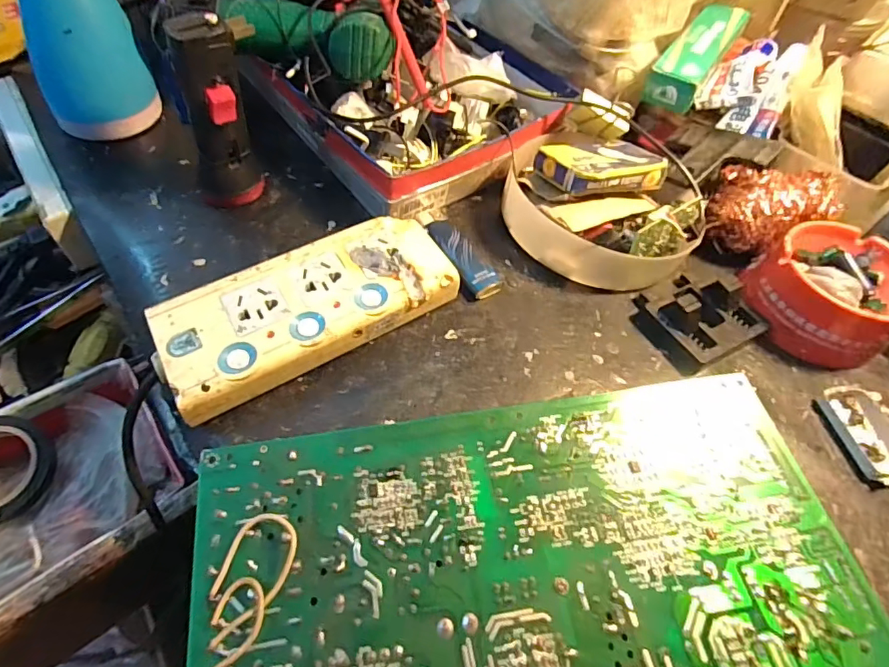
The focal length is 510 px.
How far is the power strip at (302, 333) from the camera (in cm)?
31.0
